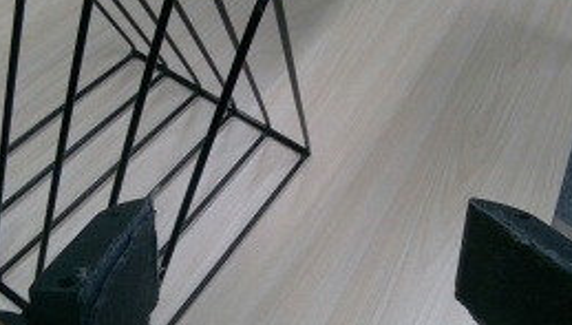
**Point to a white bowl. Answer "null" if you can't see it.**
null

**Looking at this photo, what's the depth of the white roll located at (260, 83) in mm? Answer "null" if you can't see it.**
null

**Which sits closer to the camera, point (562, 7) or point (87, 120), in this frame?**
point (87, 120)

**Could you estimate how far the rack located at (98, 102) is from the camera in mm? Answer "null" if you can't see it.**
345 millimeters

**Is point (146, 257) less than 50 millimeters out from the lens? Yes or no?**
no

